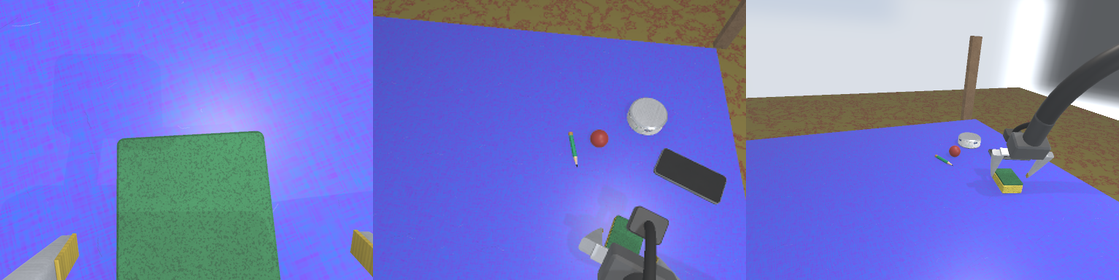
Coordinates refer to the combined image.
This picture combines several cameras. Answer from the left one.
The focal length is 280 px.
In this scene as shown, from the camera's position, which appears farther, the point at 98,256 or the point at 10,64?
the point at 10,64

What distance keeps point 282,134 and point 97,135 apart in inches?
3.67

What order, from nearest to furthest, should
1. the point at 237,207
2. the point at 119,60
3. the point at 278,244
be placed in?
the point at 237,207 < the point at 278,244 < the point at 119,60

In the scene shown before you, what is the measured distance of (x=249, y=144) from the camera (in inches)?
4.15

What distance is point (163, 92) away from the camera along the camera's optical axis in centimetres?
14.5

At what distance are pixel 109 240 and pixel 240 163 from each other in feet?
0.239

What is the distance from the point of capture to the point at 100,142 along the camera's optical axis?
140 millimetres

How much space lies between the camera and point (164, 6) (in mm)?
156

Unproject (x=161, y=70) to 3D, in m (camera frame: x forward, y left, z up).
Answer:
(0.148, 0.013, 0.037)

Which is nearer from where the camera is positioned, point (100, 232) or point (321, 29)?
point (100, 232)

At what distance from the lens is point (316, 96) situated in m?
0.143

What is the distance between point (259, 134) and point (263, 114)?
39mm

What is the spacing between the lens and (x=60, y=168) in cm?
13.8

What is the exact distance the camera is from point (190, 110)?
0.143 metres

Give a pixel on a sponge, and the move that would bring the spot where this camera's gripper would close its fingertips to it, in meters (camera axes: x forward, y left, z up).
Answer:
(194,208), offset (-0.001, 0.007, 0.013)

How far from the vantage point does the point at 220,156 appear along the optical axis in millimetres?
105

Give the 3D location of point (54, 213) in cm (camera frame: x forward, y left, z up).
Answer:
(13.3, 6.3, -3.5)

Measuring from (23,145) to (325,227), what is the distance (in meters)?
0.153
